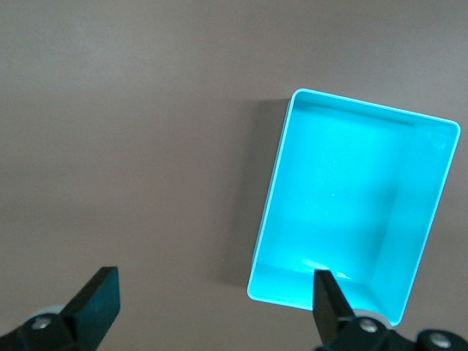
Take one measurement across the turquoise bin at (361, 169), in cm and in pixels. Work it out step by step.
Real size ≈ 25.0 cm
Edges: (269, 190), (430, 227)
Size in pixels = √((430 − 269)² + (227 − 190)²) = 165 px
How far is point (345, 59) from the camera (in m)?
0.545
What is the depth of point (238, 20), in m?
0.538
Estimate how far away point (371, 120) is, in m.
0.560
